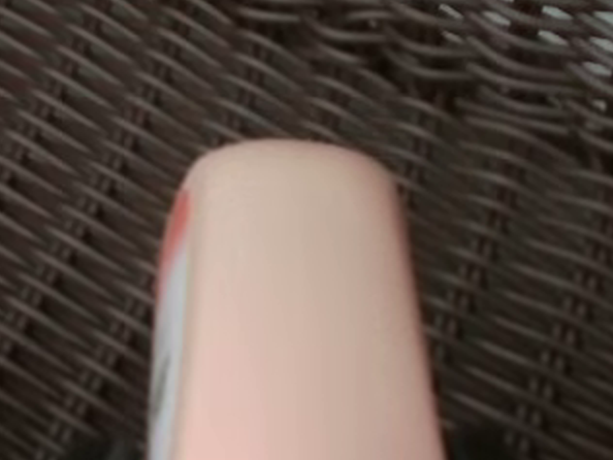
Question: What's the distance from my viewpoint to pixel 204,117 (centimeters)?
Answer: Roughly 25.7 cm.

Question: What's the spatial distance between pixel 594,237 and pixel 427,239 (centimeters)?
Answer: I get 3.3 cm.

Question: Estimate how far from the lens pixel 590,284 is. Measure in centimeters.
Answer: Roughly 24.0 cm from the viewpoint.

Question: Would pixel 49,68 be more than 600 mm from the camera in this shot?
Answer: No.

